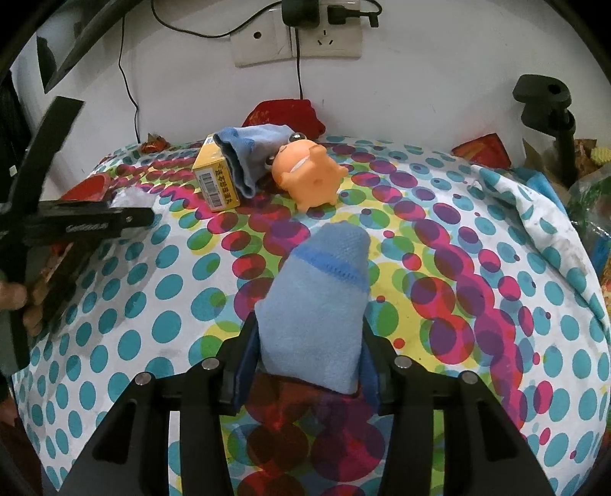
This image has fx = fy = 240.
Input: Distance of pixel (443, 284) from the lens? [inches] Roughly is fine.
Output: Roughly 5 in from the viewpoint.
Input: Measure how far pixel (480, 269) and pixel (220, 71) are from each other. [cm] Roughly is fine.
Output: That's roughly 39 cm.
